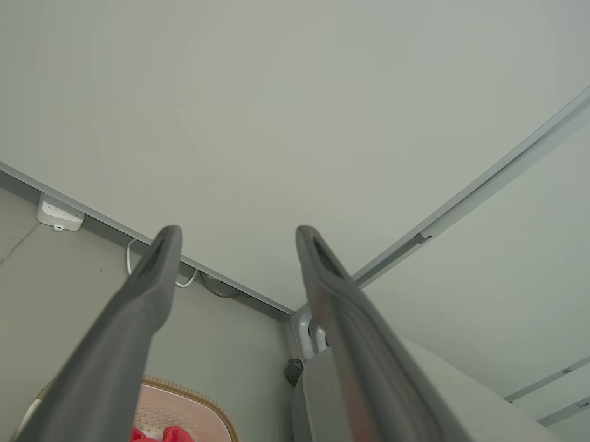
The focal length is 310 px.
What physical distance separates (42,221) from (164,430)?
0.510 meters

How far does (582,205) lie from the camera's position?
87.9 cm

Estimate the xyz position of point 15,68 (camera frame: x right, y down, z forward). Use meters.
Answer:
(-0.489, -0.269, 0.463)

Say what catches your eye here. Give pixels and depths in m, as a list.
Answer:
- basket [191, 406]: 0.461 m

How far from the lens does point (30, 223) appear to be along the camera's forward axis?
0.592m

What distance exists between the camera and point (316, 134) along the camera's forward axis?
643mm

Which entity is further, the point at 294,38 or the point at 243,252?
the point at 243,252

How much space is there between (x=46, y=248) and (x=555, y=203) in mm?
1215

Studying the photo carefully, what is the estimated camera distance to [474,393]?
698 millimetres

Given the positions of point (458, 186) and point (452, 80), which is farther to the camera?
point (458, 186)

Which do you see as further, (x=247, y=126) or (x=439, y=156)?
(x=439, y=156)

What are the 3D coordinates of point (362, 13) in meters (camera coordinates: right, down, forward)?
(0.115, -0.355, 0.534)

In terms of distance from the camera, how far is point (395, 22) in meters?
0.553

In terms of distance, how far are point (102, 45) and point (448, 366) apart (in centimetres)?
93.9

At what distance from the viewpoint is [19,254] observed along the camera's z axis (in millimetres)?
534

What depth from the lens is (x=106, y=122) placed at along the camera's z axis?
0.547 meters

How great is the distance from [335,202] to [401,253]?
0.275 meters

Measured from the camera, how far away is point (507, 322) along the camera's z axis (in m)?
1.146
